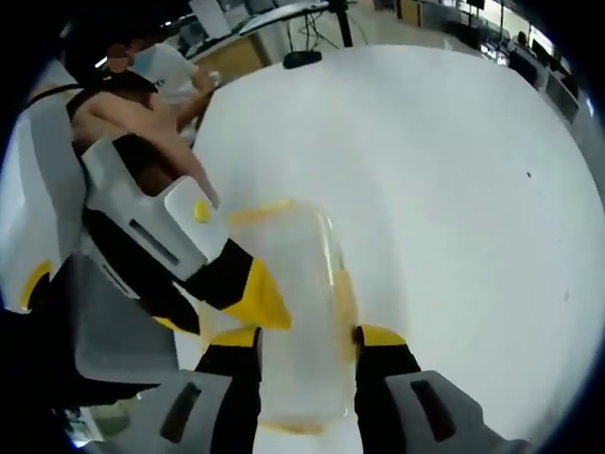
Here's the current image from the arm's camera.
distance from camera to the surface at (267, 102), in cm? ~33.4 cm
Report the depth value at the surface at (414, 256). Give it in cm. ~18.4 cm
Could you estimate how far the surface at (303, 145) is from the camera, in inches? ~10.5 in
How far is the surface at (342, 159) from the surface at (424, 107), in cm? ~18.9 cm
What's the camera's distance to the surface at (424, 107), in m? ~0.241 m
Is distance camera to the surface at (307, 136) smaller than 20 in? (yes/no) Yes
